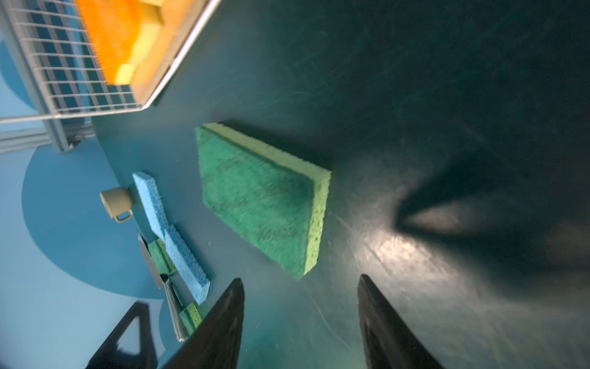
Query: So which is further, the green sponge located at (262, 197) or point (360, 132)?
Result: The green sponge located at (262, 197)
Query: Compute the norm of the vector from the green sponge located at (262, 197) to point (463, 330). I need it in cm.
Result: Around 11.9 cm
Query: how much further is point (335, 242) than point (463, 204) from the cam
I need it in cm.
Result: Around 4.9 cm
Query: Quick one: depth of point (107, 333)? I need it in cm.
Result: Around 57.1 cm
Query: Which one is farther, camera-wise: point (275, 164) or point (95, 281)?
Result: Point (95, 281)
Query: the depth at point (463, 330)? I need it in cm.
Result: Around 9.6 cm
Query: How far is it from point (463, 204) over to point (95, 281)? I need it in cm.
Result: Around 84.8 cm
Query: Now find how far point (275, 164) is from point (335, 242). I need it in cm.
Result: Around 6.0 cm
